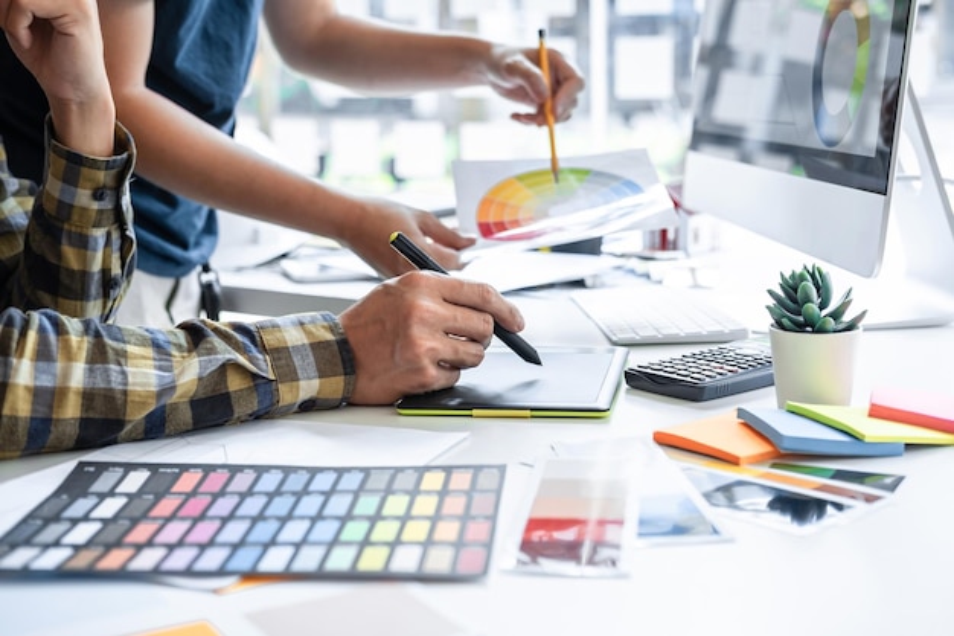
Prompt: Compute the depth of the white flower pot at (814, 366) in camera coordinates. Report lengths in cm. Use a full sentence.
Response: Along the camera's viewing axis, the white flower pot at (814, 366) is 144.9 centimetres out.

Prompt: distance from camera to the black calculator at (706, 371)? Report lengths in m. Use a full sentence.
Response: The black calculator at (706, 371) lies at roughly 1.564 metres from the camera.

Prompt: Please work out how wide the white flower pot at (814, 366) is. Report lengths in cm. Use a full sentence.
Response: The physical width of the white flower pot at (814, 366) comes out to 6.8 centimetres.

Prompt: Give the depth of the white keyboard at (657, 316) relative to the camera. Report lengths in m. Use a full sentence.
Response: Looking through the camera, the white keyboard at (657, 316) is about 1.835 metres away.

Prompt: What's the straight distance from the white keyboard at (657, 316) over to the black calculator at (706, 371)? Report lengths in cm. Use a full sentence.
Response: Going straight from the white keyboard at (657, 316) to the black calculator at (706, 371) covers 27.6 centimetres.

